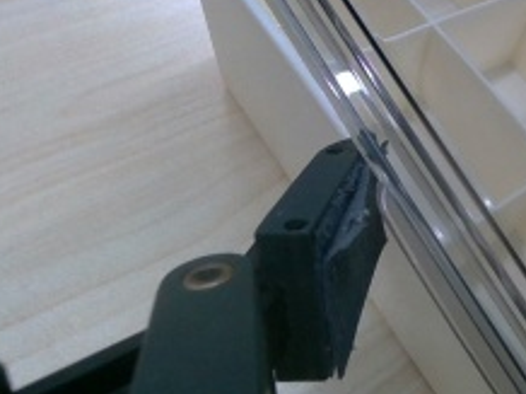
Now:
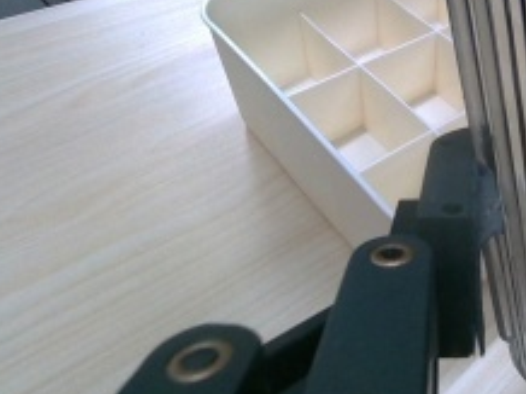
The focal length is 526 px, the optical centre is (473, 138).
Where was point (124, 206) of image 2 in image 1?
[0, 214]
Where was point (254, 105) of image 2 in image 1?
[250, 71]
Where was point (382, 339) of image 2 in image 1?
on the gripper
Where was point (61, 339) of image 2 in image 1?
out of view
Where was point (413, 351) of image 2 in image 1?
on the gripper
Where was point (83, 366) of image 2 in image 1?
out of view
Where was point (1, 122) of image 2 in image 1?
out of view
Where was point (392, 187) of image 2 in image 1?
hidden
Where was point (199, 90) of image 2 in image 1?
[150, 10]
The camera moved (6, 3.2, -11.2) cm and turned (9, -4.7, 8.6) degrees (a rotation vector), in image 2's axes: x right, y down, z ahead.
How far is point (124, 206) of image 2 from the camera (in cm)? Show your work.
In image 1: (0, 214)
Lens distortion: too large to triangulate
Depth ~ 26.9 cm
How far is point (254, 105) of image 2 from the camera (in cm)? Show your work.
In image 1: (250, 71)
Lens distortion: small
Corrected for the turn = (250, 71) rotated by (-9, 4.7, -8.6) degrees = (299, 184)
Shift in y = 184 - 105 = 79 px
Pixels from centre = 184 - 138 = 46 px
Depth = (focal length * move down - pixels from centre * move ahead) / shift = (526 * 3.2 - 46 * (-11.2)) / 79 = (1683.2 - (-515.2)) / 79 = 2198.4 / 79 = 27.8 cm
